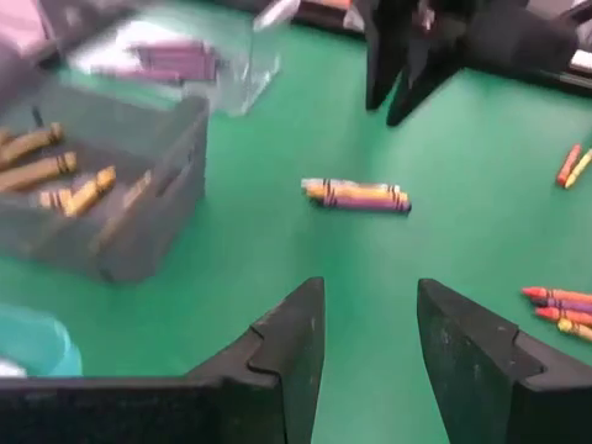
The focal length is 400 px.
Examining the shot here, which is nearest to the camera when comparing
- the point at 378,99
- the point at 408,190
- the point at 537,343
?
the point at 537,343

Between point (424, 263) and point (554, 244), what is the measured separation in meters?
0.137

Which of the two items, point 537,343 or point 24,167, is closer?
point 537,343

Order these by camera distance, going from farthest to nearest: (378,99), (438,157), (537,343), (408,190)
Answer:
1. (438,157)
2. (408,190)
3. (378,99)
4. (537,343)

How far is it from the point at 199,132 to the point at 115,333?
0.477ft

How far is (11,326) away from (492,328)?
0.220 metres

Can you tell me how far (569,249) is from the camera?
0.346 meters

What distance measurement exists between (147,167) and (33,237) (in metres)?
0.120

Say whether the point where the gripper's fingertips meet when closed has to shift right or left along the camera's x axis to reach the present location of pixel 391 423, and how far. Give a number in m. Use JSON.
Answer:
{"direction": "right", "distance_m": 0.038}

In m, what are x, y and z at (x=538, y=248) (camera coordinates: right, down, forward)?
(0.221, 0.024, 0.343)

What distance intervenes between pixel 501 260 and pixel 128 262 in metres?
0.293

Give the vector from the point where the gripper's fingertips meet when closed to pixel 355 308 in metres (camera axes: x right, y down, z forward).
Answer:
(0.023, 0.044, 0.182)

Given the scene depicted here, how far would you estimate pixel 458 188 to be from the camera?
388 mm

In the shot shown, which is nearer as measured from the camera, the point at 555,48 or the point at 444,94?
the point at 555,48

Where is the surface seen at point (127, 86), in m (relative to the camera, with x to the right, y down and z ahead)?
(-0.177, -0.143, 0.443)

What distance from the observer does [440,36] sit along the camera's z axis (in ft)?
0.759

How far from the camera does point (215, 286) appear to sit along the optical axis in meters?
0.294

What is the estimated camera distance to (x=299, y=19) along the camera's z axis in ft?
1.919

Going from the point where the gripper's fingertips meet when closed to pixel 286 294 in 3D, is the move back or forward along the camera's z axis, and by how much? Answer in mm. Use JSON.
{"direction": "forward", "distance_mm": 187}

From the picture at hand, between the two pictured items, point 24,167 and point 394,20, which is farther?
point 24,167

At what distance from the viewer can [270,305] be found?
0.287 m

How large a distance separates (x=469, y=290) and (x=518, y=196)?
5.69 inches

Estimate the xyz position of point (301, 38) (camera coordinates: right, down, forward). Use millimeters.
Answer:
(9, -255, 558)

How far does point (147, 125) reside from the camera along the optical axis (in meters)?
0.344

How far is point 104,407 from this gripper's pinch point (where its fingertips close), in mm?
81

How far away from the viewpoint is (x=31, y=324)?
19.8cm

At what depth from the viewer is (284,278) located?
30.3cm
